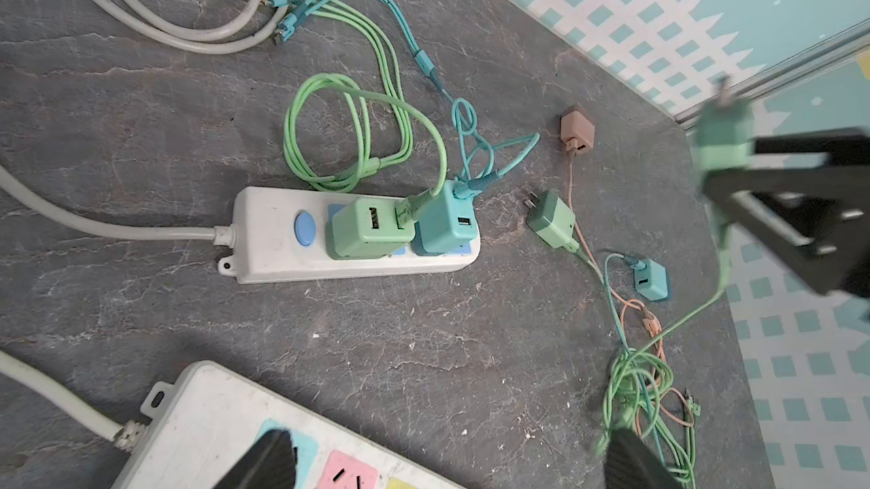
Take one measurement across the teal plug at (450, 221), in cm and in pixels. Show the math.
True span ~ 5.3 cm
Endpoints: (422, 255), (472, 196)
Span in pixels = sqrt((472 - 422)**2 + (255 - 196)**2) = 77 px
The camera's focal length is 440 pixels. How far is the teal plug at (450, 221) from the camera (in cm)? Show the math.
Distance = focal length * true span / span in pixels = 440 * 5.3 / 77 = 30.3 cm
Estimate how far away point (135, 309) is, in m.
0.24
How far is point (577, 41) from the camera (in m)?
0.72
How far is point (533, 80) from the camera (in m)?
0.56
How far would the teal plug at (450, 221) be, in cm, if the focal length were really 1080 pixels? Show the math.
Distance = focal length * true span / span in pixels = 1080 * 5.3 / 77 = 74.3 cm
